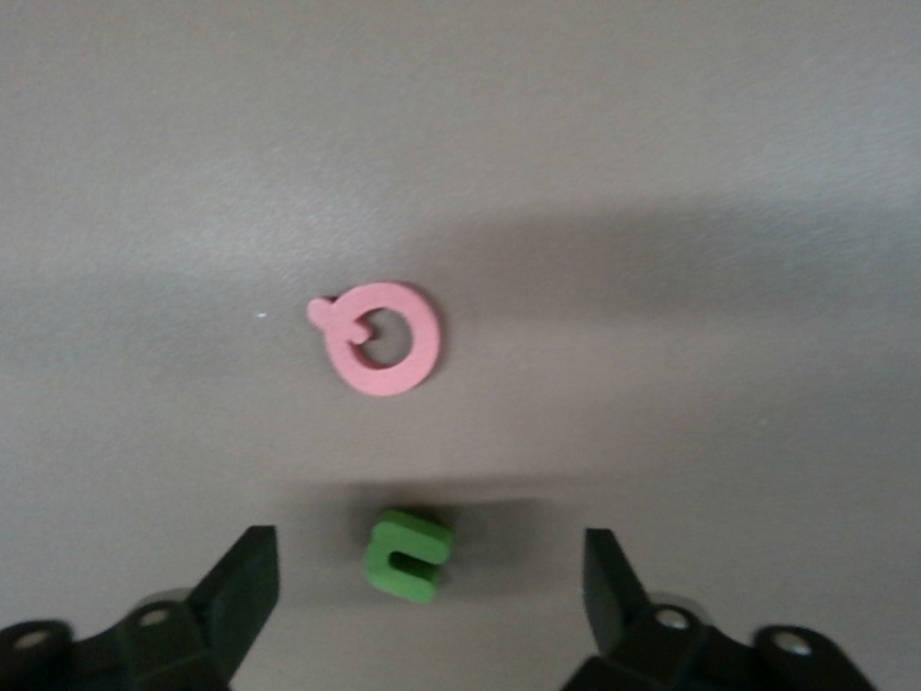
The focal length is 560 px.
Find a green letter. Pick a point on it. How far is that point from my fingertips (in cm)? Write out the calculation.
Where the fingertips would meet: at (430, 562), depth ≈ 16.4 cm
Green letter: at (405, 553), depth ≈ 17.1 cm
Ahead = object depth - fingertip depth = 17.1 - 16.4 = 0.7 cm
Right of the fingertips ≈ -0.8 cm
Down from the fingertips ≈ 0.0 cm
Distance = sqrt(ahead^2 + right^2 + down^2) = sqrt(0.7^2 + (-0.8)^2 + 0.0^2) = 1.1 cm
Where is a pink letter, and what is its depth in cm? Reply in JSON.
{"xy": [377, 339], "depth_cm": 16.6}
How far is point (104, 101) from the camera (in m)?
0.160
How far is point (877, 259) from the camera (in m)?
0.152
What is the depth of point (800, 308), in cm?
15.6
